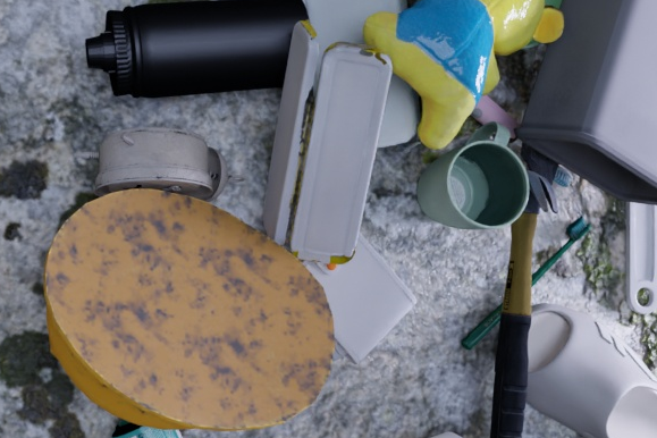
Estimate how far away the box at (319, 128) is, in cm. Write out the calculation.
Edges: (343, 43), (305, 260)
Actual size ~ 19.7 cm
Apparent size = sqrt((343 - 305)**2 + (260 - 43)**2) = 220 px
Focal length ~ 1040 px
Depth = focal length * actual size / apparent size = 1040 * 19.7 / 220 = 93.1 cm
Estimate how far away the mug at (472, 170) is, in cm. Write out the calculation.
Edges: (417, 186), (529, 186)
Actual size ~ 10.9 cm
Apparent size = 529 - 417 = 112 px
Depth = focal length * actual size / apparent size = 1040 * 10.9 / 112 = 101.2 cm
